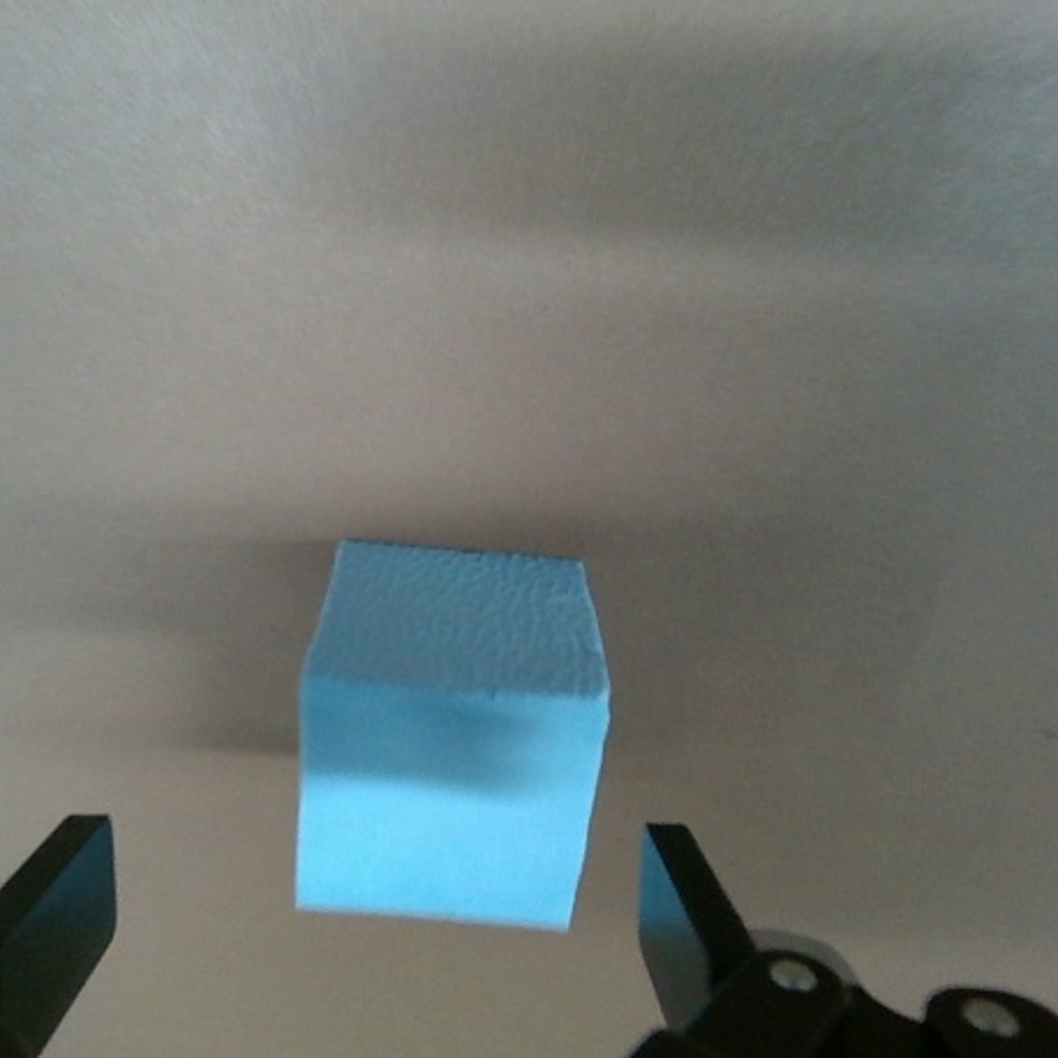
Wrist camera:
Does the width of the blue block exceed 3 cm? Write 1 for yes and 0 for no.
1
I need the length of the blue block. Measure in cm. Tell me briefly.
At full length, the blue block measures close to 7.8 cm.
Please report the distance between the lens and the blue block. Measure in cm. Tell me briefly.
Looking through the camera, the blue block is about 16.3 cm away.
